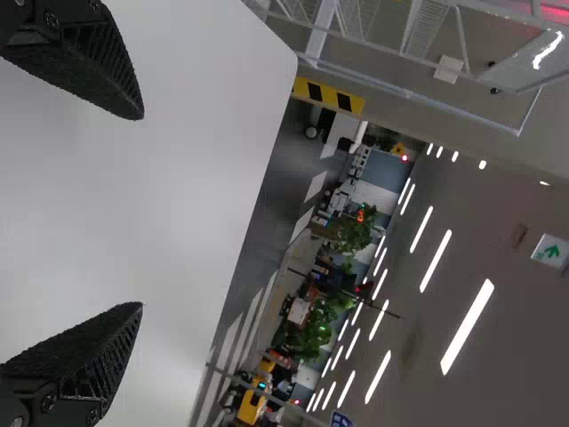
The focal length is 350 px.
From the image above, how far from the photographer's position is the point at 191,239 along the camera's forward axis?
455 millimetres

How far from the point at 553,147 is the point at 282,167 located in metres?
2.843

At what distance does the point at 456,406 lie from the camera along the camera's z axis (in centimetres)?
365.5

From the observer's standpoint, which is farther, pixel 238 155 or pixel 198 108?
pixel 238 155

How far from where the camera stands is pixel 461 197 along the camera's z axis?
6383 mm

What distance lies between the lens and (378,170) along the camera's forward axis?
14.714 m

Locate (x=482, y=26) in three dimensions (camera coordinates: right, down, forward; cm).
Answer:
(103.8, -96.3, 180.8)

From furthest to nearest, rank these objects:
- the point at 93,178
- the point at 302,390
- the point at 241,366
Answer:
the point at 302,390 → the point at 241,366 → the point at 93,178

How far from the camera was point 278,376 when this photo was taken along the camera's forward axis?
9363 mm

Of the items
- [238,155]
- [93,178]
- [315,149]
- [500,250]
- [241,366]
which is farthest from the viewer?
[241,366]

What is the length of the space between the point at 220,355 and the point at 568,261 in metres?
4.229

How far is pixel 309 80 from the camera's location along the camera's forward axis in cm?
208.9

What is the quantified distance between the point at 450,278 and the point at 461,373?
181.8cm

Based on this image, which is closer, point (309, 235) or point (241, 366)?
point (241, 366)

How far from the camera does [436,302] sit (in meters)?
5.593

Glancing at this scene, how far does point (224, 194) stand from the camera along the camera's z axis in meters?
0.500

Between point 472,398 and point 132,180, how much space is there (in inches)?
163.55

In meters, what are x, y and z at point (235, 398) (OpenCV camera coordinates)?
(-0.994, 3.836, 7.075)

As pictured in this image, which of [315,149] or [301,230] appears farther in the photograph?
[301,230]

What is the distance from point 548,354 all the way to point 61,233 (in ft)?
11.100

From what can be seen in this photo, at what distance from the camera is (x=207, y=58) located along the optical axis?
0.325 meters

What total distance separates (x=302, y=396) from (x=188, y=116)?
1432.4 centimetres

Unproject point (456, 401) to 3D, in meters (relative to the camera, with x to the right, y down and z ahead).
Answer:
(1.845, 2.049, 3.694)
